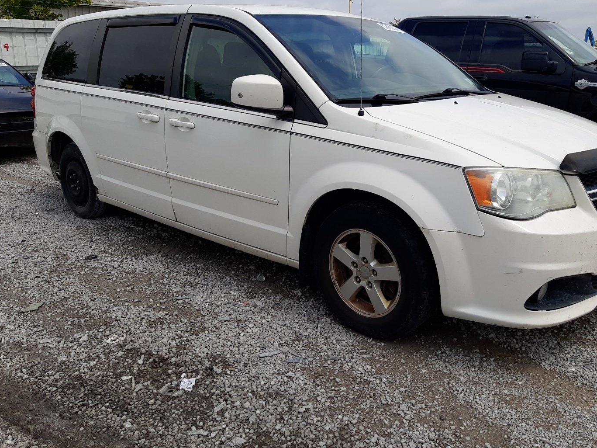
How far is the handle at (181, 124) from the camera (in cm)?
316.5
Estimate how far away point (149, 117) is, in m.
3.366
